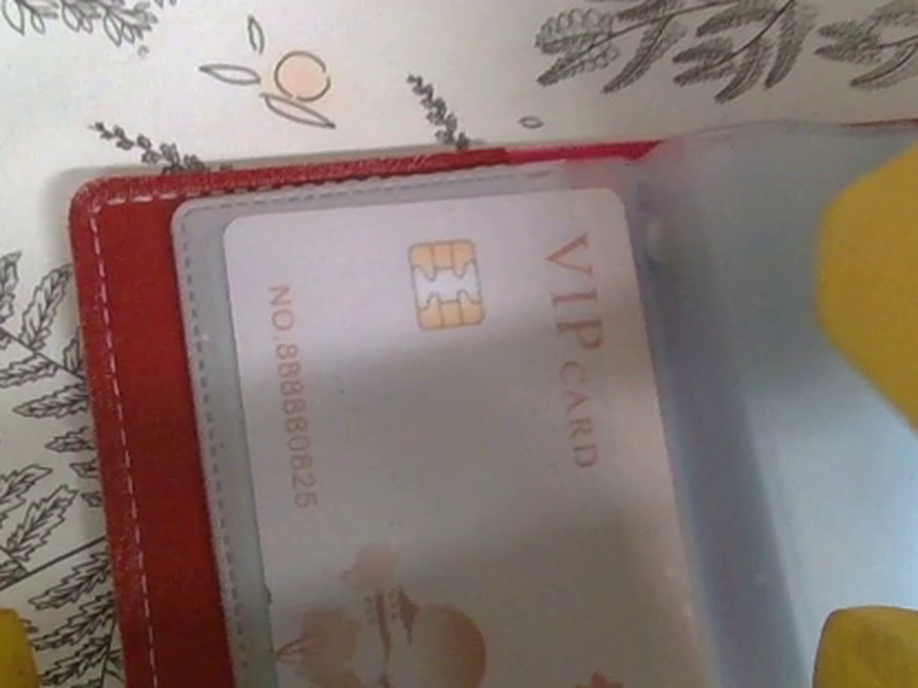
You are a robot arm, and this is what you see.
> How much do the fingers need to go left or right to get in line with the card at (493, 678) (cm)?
right by 0.5 centimetres
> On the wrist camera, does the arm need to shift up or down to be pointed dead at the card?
down
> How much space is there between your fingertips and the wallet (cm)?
1.5 centimetres
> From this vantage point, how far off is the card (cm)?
10.7 centimetres
